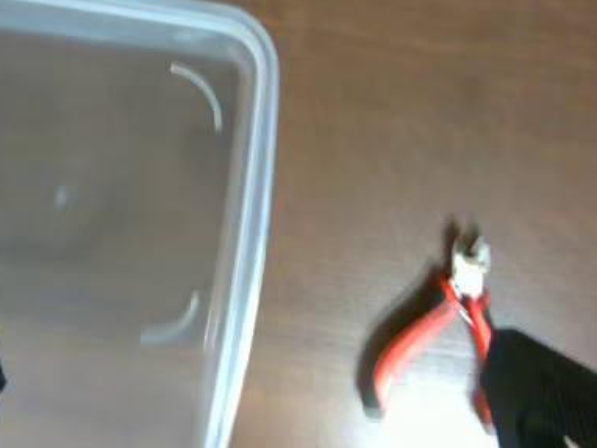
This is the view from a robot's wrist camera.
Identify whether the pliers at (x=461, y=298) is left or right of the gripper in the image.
Right
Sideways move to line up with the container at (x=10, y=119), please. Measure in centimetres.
11.8 cm left
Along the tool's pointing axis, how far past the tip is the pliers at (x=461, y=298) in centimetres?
13.7 cm
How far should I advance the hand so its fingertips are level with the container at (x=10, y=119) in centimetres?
17.5 cm
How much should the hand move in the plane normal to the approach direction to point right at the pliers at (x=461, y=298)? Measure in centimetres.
11.5 cm right, then 9.9 cm down
